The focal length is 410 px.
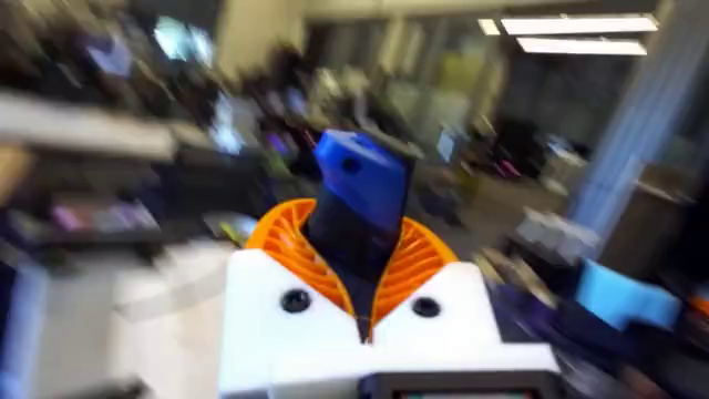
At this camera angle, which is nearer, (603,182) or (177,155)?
(177,155)

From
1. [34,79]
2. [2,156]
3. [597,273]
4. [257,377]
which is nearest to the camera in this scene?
[257,377]

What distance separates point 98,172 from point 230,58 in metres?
2.842

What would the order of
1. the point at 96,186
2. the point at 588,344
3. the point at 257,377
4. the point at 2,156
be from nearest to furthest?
the point at 257,377 < the point at 2,156 < the point at 588,344 < the point at 96,186

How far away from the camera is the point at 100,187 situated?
9.714ft

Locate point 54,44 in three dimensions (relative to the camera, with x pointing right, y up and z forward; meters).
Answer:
(-2.966, 1.450, 3.940)

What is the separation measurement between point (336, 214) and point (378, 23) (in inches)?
239.22

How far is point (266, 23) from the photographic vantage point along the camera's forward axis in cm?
558.1

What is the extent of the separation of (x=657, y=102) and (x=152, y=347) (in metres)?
4.582

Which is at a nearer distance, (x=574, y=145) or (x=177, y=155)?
(x=177, y=155)

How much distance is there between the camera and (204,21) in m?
5.072

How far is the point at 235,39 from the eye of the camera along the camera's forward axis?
5389 mm

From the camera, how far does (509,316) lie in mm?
3118

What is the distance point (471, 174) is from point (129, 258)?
5916 millimetres

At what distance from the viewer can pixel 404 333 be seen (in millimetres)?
117

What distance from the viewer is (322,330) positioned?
117 millimetres

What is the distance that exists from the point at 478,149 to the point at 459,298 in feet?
19.548

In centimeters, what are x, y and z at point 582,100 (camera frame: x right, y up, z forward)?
(266.8, 111.8, 484.8)

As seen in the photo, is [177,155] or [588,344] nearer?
[177,155]

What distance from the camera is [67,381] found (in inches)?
10.41

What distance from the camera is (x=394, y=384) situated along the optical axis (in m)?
0.101

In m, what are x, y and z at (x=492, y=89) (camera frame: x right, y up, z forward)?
(1.816, 1.426, 5.530)

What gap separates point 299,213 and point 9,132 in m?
2.214
